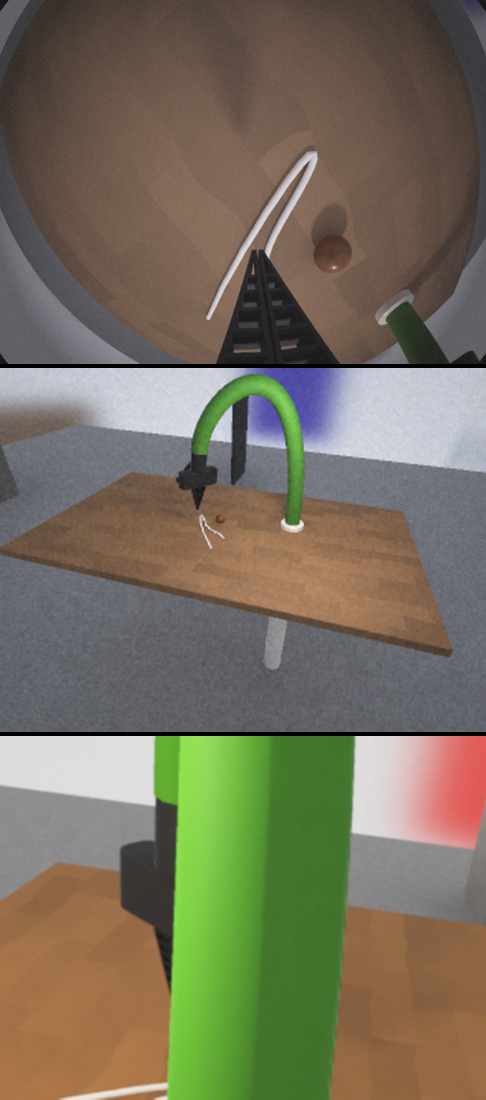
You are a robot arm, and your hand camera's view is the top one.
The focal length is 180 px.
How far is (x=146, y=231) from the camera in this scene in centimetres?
17.7

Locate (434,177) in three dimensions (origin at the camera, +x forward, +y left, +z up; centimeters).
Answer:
(15.5, -26.2, 0.7)

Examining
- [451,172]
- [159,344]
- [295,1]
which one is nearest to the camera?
[295,1]

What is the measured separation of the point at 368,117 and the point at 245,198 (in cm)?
14.3

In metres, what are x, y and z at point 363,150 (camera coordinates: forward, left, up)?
(0.151, -0.117, 0.030)

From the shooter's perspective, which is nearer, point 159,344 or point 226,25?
point 226,25

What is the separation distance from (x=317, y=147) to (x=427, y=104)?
178mm

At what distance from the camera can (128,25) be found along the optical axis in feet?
0.383

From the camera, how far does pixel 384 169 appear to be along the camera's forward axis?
0.155 meters

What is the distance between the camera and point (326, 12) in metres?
0.113

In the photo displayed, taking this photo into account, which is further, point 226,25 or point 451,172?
point 451,172

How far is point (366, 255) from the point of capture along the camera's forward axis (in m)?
0.185

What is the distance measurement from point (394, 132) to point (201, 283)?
277 mm

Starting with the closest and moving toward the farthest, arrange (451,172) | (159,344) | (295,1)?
1. (295,1)
2. (451,172)
3. (159,344)

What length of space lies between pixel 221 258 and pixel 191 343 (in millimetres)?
248

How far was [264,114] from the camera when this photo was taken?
0.145 metres

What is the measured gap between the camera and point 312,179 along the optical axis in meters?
0.159

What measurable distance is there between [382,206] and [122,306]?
0.425 m

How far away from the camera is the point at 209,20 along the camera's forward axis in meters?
0.120

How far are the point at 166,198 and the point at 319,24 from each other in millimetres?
225

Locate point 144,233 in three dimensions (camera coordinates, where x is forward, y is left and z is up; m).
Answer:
(0.178, 0.108, -0.057)

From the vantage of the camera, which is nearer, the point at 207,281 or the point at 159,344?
the point at 207,281

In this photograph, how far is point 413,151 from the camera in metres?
0.148
